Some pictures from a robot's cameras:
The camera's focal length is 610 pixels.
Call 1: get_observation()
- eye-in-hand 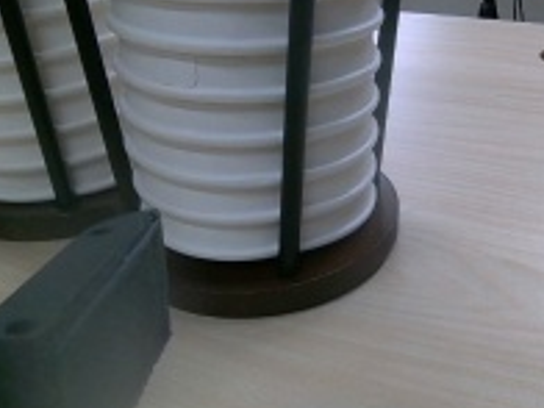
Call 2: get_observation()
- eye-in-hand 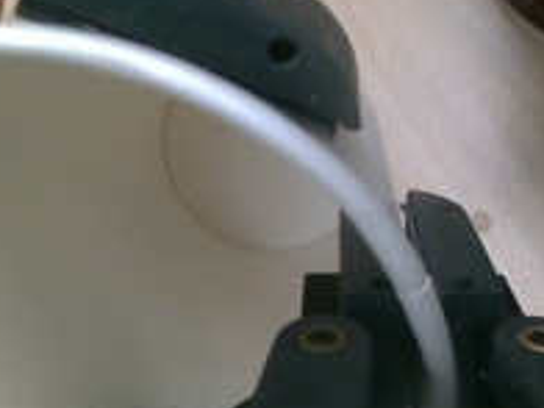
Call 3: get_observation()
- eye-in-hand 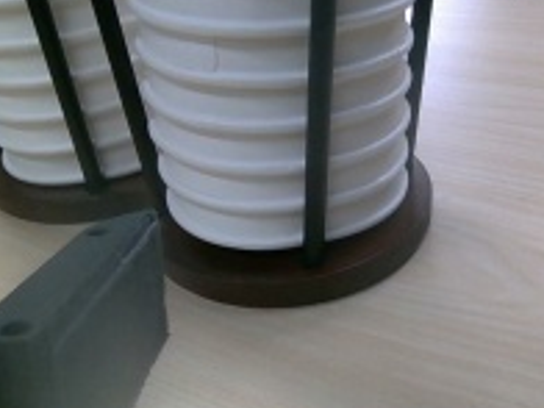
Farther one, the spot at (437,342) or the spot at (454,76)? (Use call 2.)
spot at (454,76)
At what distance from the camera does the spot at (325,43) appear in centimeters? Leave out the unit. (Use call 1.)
16.7
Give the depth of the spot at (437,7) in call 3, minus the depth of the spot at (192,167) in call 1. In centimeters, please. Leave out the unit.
26.5
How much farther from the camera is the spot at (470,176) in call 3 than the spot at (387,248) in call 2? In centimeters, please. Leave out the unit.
17.7
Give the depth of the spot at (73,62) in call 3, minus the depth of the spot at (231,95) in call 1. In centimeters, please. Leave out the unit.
5.4
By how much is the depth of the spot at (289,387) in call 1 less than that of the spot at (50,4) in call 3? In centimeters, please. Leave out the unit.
3.8
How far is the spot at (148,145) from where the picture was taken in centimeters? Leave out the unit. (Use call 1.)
19.5
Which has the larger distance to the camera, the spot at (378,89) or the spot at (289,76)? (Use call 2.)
spot at (378,89)
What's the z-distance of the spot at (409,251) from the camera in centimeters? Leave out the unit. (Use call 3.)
20.3
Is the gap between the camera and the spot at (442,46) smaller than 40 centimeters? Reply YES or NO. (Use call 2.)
YES
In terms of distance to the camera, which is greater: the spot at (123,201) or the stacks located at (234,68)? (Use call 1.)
spot at (123,201)
